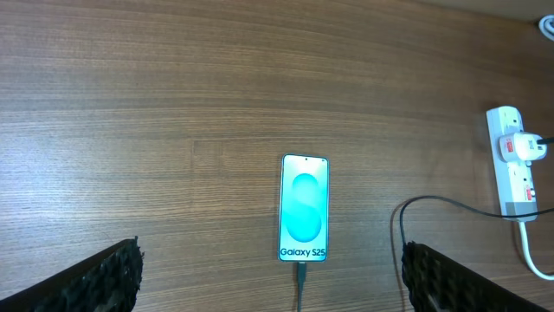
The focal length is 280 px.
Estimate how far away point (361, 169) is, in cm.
43.8
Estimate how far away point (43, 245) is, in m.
0.31
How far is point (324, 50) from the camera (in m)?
0.46
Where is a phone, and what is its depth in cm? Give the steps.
Pixel: (305, 173)
Opposite edges: (302, 260), (306, 156)
Size in pixels = √((306 - 302)² + (260 - 156)²) = 104 px
Actual size ≈ 14.5 cm
Distance from the camera = focal length · actual size / size in pixels = 280 · 14.5 / 104 = 39.0 cm
